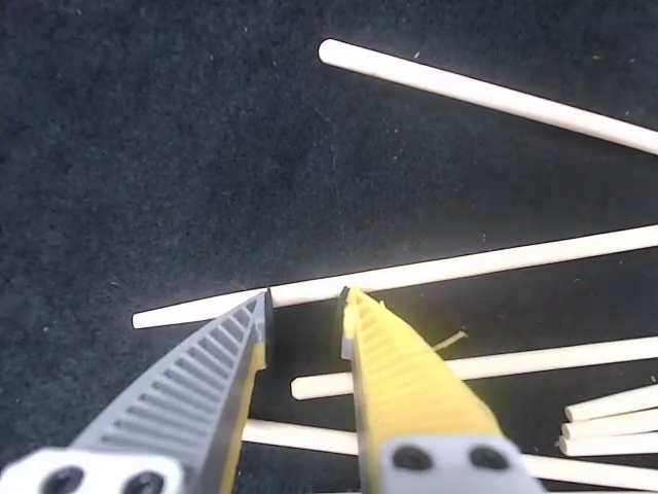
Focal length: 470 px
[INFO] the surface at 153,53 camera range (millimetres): 129
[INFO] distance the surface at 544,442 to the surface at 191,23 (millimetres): 156
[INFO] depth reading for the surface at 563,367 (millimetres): 136
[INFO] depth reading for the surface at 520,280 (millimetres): 135
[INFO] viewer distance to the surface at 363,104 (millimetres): 132
